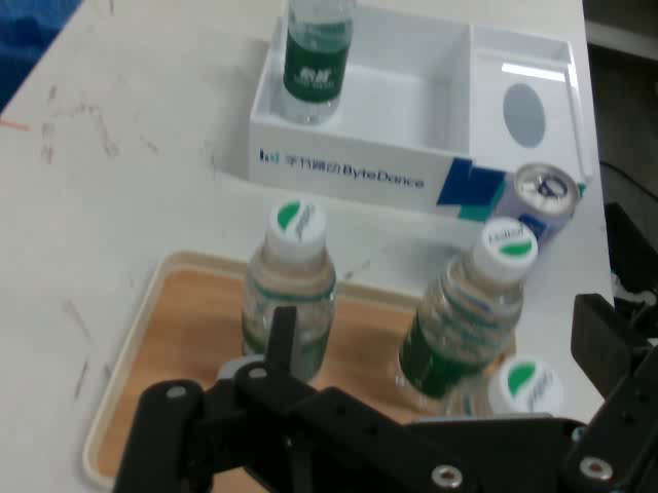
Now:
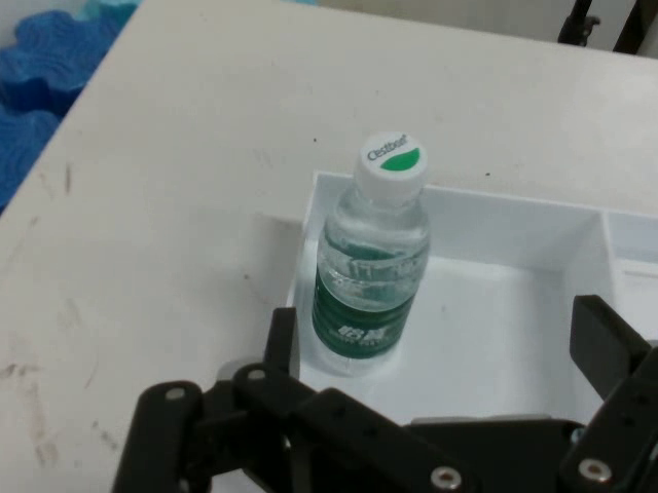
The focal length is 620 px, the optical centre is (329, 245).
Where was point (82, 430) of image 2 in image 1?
[146, 138]
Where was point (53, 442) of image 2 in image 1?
[128, 142]
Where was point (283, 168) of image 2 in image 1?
[271, 16]
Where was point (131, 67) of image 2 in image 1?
out of view
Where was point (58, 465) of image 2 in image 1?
[132, 153]
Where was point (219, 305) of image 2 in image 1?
[229, 86]
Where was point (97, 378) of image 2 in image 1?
[152, 115]
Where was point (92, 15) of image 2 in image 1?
out of view
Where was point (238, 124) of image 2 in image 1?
out of view
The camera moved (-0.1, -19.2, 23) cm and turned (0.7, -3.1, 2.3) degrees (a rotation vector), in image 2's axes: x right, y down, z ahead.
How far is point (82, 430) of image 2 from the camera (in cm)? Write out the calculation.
In image 1: (146, 138)
Lens distortion: small
With the camera's turn undone = (146, 138) rotated by (-0.7, 3.1, -2.3) degrees = (178, 154)
Disparity in y = 154 - 430 = -276 px
Pixels from centre = 154 - 245 = -91 px
Depth = (focal length · move down - pixels from centre · move ahead) / disparity = (620 · (-19.2) - (-91) · 23) / (-276) = (-11904 - (-2093)) / (-276) = -9811 / (-276) = 35.5 cm
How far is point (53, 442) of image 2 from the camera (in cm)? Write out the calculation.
In image 1: (128, 142)
Lens distortion: small
With the camera's turn undone = (128, 142) rotated by (-0.7, 3.1, -2.3) degrees = (161, 159)
Disparity in y = 159 - 442 = -283 px
Pixels from centre = 159 - 245 = -86 px
Depth = (focal length · move down - pixels from centre · move ahead) / disparity = (620 · (-19.2) - (-86) · 23) / (-283) = (-11904 - (-1978)) / (-283) = -9926 / (-283) = 35.1 cm
